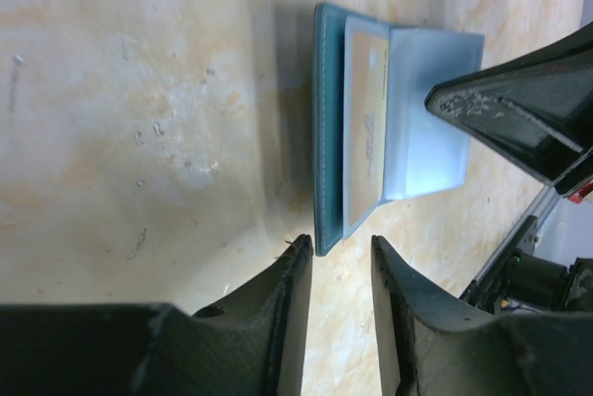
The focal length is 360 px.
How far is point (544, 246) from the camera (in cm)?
61.3
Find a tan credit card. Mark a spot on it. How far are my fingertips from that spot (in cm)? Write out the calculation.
Where the fingertips would meet: pixel (341, 244), depth ≈ 14.9 cm
Tan credit card: pixel (370, 45), depth ≈ 16.2 cm
Ahead = object depth - fingertip depth = 16.2 - 14.9 = 1.3 cm
Right of the fingertips ≈ 1.3 cm
Down from the fingertips ≈ -8.9 cm
Total distance = sqrt(ahead^2 + right^2 + down^2) = sqrt(1.3^2 + 1.3^2 + (-8.9)^2) = 9.1 cm
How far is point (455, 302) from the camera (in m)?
0.082
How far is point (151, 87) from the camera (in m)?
0.116
